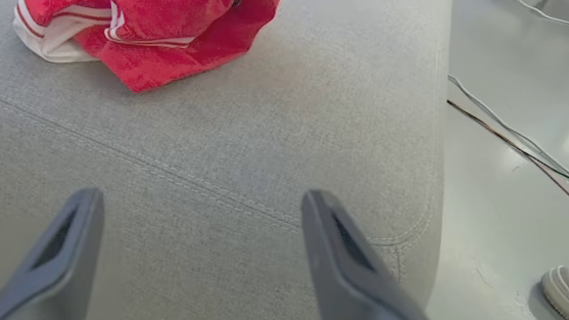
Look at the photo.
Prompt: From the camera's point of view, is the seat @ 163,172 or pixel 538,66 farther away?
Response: Pixel 538,66, it's more distant.

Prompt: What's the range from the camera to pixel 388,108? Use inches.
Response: About 17.4 in from the camera.

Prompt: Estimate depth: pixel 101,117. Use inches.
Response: About 13.4 in.

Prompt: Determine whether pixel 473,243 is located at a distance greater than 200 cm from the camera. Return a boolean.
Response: False

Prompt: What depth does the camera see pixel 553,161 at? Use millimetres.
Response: 1237 mm or so.

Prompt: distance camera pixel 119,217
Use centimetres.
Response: Depth: 33.0 cm.

